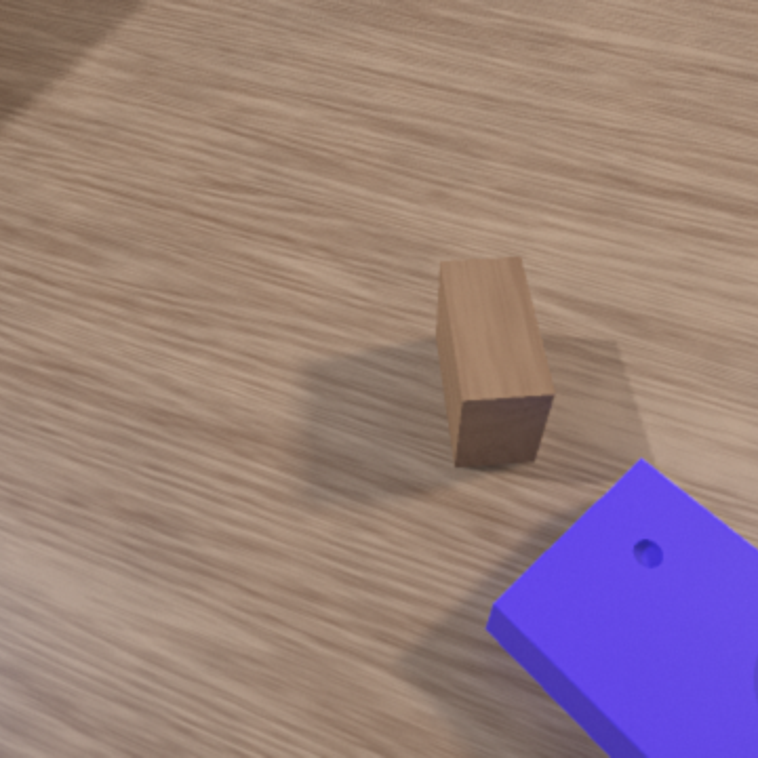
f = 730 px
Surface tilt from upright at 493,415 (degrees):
0
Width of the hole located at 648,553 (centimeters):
1
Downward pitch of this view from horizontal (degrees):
54
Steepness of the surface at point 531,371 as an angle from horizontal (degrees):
0
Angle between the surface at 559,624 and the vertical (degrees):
90
